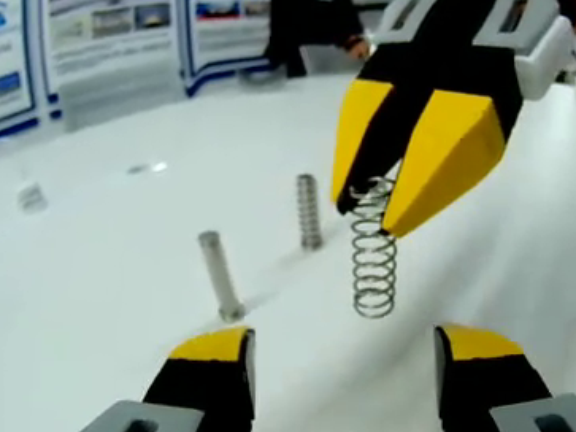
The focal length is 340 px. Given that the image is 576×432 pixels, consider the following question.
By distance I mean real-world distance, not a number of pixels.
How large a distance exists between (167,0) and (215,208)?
208.6cm

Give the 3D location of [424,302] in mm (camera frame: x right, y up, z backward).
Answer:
(81, -55, -189)

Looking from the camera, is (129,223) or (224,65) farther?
(224,65)

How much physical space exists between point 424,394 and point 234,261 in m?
0.164

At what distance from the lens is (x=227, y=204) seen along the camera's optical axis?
0.336 m

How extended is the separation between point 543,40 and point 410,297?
0.163 m

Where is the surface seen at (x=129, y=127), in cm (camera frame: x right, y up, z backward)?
(-40.3, 20.4, -75.6)

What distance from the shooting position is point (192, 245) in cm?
27.5

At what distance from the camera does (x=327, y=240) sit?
0.263 m

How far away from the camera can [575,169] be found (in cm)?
31.6

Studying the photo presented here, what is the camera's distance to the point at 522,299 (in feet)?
0.559

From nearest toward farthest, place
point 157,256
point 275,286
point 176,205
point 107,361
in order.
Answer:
point 107,361 → point 275,286 → point 157,256 → point 176,205

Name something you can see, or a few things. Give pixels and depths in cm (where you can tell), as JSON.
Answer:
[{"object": "hanging spring", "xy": [376, 250]}, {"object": "bare pin", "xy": [218, 277], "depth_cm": 18.3}]

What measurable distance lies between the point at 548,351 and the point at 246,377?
15.9 centimetres

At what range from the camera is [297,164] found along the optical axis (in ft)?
1.367

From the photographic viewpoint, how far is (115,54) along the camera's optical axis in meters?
1.694

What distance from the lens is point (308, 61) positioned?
4.406 feet

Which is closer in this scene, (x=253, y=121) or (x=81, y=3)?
(x=253, y=121)
